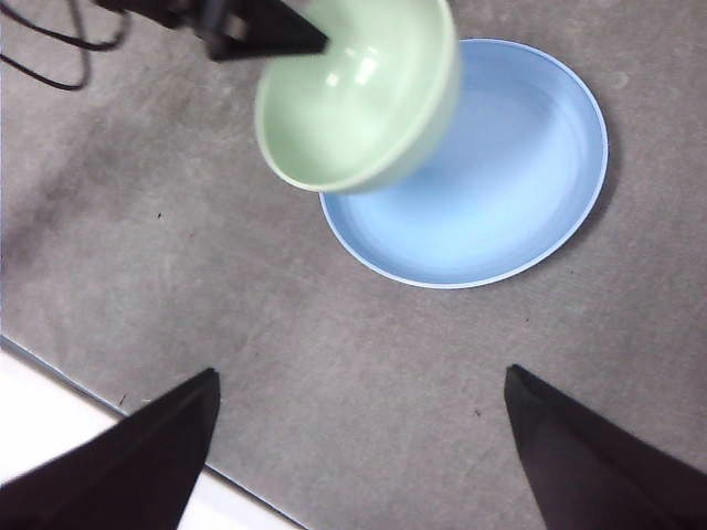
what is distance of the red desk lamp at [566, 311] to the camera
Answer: This photo doesn't show any red desk lamp.
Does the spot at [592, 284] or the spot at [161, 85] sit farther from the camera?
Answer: The spot at [161, 85], by depth.
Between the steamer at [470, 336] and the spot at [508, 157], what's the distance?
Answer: This photo doesn't show any steamer.
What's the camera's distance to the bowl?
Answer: That's 34.9 cm.
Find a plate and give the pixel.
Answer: [486, 188]
